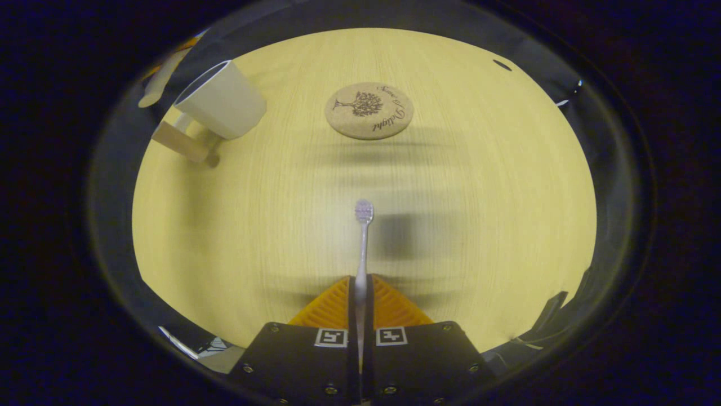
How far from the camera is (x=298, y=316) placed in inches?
3.32

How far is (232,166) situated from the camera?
0.527 feet

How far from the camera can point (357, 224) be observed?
14.6 cm

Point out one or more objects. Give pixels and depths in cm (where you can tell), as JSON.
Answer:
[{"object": "tabletop", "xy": [479, 236], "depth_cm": 13.8}, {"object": "cup", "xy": [222, 102]}, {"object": "coaster", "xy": [369, 110], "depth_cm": 15.7}, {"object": "toothbrush", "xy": [363, 236], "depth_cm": 14.2}]

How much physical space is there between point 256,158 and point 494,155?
0.251 meters

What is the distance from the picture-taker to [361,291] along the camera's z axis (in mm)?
127

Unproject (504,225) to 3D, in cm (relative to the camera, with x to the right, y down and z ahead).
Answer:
(14.2, 2.0, 13.7)

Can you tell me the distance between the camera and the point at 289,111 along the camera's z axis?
0.165 meters

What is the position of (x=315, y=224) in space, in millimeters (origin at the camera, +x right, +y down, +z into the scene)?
(-39, 16, 148)

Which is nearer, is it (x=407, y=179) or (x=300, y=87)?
(x=407, y=179)

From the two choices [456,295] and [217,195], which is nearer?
[456,295]

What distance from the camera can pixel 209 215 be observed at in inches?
6.10

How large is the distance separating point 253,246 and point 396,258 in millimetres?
133

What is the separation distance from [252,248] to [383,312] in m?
0.134

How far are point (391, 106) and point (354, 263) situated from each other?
175 mm

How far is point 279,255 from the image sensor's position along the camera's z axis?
146mm

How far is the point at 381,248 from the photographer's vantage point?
143mm
